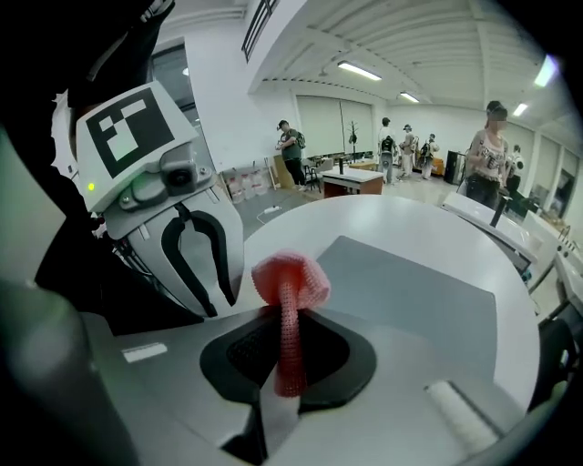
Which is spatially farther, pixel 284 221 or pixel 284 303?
pixel 284 221

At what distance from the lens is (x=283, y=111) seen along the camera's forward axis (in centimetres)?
284.9

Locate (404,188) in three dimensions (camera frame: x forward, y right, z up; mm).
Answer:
(2740, 2788, 1151)

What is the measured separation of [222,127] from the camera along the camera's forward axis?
2.487 m

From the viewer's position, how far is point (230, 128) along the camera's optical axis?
8.416 feet

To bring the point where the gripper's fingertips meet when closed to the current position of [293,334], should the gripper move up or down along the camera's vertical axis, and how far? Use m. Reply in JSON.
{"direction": "down", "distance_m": 0.021}

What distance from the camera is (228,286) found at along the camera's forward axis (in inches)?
4.26

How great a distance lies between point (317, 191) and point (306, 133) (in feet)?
6.844

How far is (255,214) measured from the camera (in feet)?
7.505

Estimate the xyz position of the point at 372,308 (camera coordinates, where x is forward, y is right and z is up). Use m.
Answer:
(0.105, 0.072, -0.067)

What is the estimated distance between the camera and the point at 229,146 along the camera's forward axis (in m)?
2.754

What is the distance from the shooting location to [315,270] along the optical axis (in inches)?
3.63

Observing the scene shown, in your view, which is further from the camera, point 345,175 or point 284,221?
point 345,175

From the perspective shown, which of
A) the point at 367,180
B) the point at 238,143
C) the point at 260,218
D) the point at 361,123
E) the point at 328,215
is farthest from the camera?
the point at 361,123

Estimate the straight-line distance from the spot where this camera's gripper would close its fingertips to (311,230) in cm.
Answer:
15.9

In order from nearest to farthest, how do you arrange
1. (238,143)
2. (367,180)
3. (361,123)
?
(367,180), (238,143), (361,123)

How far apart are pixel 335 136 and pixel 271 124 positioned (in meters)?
2.238

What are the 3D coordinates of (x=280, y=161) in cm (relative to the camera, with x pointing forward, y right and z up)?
(329.1, -31.3, 191.1)

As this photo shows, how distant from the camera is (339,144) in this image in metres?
4.064

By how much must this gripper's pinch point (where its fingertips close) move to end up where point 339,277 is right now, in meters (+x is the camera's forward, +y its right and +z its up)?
(0.037, 0.059, 0.007)

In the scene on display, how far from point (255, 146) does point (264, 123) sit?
0.637 m

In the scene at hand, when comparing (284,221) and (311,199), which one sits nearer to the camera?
(284,221)

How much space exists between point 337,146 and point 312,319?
528.1cm

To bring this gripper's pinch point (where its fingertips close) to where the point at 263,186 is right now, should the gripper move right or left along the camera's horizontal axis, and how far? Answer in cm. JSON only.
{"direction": "left", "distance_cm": 64.4}

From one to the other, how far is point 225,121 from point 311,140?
2.489 m

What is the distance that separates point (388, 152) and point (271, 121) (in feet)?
10.110

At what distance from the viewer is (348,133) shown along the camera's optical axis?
13.023 ft
